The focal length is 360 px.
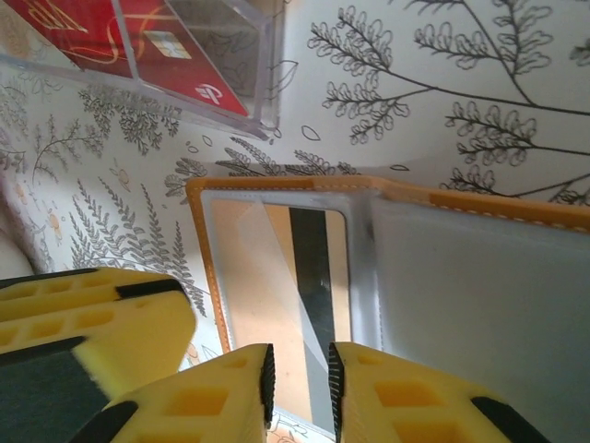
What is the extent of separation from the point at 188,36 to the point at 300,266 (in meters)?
0.07

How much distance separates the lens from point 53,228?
0.27m

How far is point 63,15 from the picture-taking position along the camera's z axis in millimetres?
108

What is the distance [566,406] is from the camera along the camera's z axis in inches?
3.12

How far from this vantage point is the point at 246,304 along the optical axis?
13.6 cm

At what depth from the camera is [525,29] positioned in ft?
0.23

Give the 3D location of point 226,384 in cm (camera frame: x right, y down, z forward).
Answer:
(-1.4, 3.1, 6.9)

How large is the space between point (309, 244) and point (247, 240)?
26 millimetres

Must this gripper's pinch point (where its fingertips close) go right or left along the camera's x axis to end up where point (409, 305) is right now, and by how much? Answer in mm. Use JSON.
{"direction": "right", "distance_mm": 29}

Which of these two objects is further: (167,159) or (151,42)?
(167,159)

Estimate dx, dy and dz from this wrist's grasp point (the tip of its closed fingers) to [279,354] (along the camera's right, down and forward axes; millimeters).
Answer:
(-8, 14, 41)

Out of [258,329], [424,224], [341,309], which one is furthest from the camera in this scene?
[258,329]

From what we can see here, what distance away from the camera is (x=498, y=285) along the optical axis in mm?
80

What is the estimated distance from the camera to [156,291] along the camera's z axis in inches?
5.10

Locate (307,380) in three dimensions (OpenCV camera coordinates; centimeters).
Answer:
(0.4, 5.7, 12.9)

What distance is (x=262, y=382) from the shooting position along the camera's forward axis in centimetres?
7.0

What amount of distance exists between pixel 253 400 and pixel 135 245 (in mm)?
161

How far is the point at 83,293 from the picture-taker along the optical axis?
120 millimetres

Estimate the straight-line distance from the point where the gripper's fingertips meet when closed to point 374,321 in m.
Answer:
0.03

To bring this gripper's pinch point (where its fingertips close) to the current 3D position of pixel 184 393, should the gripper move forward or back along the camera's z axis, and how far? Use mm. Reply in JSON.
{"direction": "back", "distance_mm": 26}

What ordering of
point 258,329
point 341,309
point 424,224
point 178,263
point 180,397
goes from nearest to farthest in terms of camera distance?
point 180,397, point 424,224, point 341,309, point 258,329, point 178,263

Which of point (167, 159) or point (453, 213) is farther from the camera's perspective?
point (167, 159)

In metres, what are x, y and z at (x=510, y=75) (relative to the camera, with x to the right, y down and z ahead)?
(0.045, -0.031, 0.075)

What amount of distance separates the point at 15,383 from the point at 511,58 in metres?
0.13

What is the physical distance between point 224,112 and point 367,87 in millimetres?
48

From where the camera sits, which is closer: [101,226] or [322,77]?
[322,77]

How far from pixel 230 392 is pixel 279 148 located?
0.08 meters
